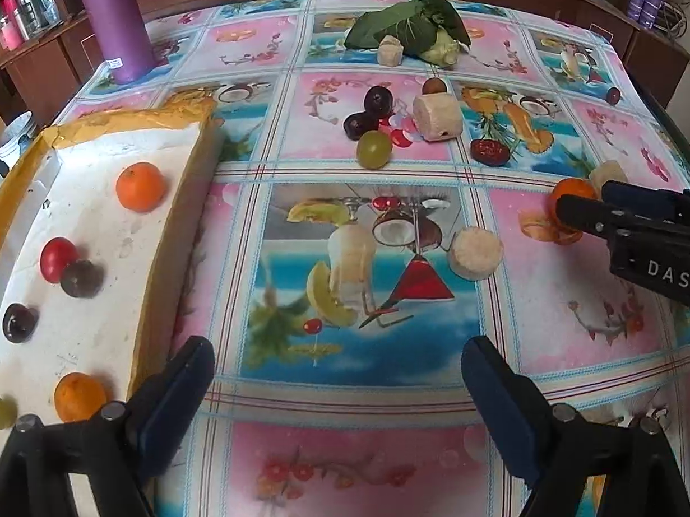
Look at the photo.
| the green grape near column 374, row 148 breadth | 2cm. |
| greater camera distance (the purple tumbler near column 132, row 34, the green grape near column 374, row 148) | The purple tumbler. |
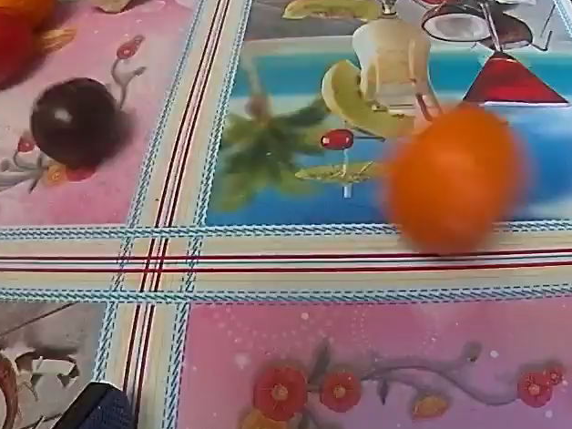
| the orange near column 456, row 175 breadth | 4cm. |
